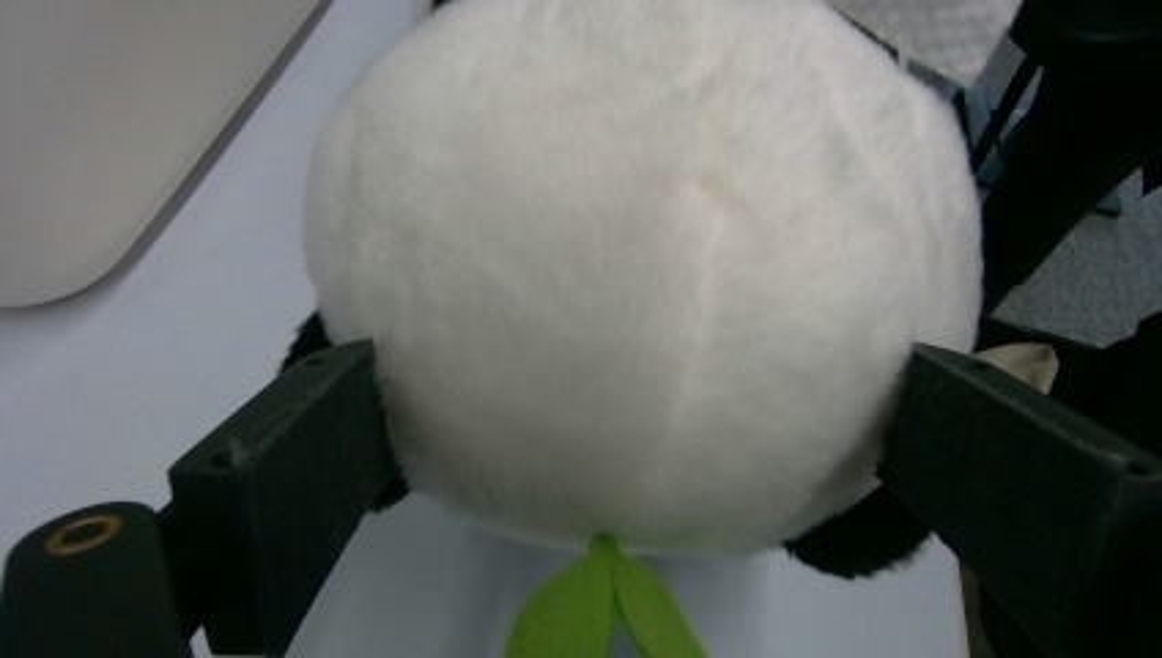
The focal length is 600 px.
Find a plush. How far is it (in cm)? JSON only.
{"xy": [642, 228], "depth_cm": 9.0}
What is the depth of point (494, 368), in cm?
8.9
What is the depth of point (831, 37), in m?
0.099
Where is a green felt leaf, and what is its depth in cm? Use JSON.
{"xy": [574, 596], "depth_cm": 7.4}
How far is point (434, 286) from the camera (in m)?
0.092
